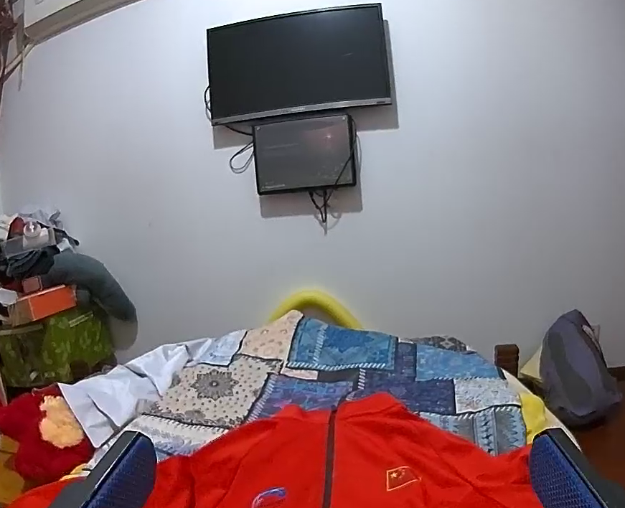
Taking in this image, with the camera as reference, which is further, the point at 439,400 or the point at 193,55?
the point at 193,55

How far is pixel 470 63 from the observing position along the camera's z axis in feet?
5.38

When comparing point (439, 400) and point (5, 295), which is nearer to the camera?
point (439, 400)

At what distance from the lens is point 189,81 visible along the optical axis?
1.83m

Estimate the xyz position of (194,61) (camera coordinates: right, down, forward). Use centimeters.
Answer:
(-54.0, -87.9, 181.4)

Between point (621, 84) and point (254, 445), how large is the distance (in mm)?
2032

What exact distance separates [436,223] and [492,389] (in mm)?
1070

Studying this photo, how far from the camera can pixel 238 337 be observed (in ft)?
3.77

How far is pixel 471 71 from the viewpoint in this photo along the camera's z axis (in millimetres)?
1645

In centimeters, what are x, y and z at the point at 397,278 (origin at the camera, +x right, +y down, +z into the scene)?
(35.5, 9.9, 182.4)

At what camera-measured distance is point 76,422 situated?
79.5 cm

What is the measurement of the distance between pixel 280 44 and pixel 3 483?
1.76 metres

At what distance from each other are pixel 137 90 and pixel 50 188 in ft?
2.30

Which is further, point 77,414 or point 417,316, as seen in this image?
point 417,316

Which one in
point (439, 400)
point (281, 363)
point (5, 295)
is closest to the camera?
point (439, 400)

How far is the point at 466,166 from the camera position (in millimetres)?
1709

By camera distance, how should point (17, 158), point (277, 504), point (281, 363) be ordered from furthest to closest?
point (17, 158) → point (281, 363) → point (277, 504)

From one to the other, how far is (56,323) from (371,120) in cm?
156.9

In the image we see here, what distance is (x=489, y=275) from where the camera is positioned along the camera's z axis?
1756 millimetres

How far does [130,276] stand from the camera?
201.2 cm

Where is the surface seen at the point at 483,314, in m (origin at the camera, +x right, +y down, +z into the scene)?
(0.737, 0.252, 1.782)

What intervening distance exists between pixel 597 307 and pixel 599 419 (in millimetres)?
523

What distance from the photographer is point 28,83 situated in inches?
77.32
